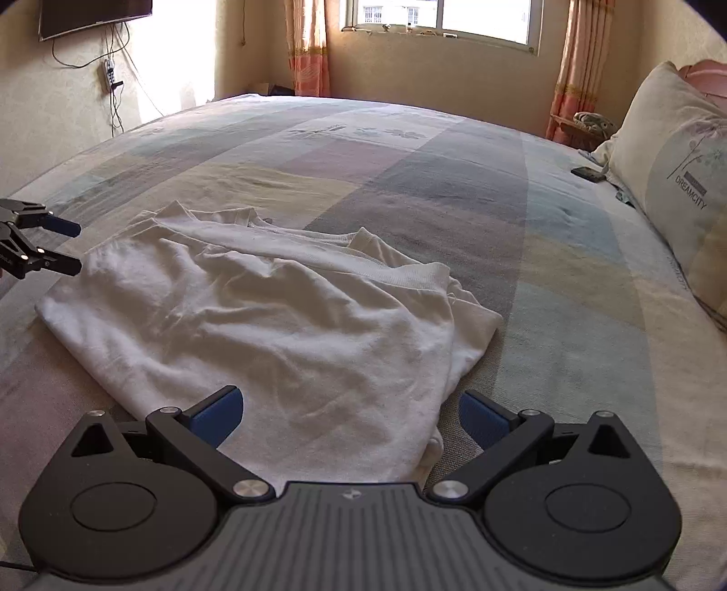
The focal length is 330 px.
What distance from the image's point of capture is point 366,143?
662 millimetres

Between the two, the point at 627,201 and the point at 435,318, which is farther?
the point at 627,201

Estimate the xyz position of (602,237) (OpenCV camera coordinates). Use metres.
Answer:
(0.396, -0.119, 0.417)

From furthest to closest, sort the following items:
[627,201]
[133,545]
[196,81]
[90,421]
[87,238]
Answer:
[196,81], [627,201], [87,238], [90,421], [133,545]

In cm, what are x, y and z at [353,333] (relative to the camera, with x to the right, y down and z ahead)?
(0.1, 1.5, 24.1)

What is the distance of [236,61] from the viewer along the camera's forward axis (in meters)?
1.932

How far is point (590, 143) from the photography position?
1.173 meters

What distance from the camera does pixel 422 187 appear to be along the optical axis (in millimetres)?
480

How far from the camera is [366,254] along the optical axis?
0.336m

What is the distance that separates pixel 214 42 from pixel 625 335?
8.815ft

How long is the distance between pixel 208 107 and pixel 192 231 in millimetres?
1328

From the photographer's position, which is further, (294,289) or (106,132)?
(106,132)

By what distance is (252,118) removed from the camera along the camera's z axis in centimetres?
92.4

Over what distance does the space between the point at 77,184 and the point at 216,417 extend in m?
0.846

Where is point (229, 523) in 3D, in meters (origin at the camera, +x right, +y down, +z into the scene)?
(-0.020, 0.035, 0.046)

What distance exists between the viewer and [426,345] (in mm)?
233

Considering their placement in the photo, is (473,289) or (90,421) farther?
(473,289)

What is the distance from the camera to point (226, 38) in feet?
5.656

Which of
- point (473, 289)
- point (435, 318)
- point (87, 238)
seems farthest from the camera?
point (87, 238)

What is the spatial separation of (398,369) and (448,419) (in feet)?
0.155

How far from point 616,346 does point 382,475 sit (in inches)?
10.38

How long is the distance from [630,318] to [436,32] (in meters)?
2.342

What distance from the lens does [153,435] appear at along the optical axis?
2.73 inches
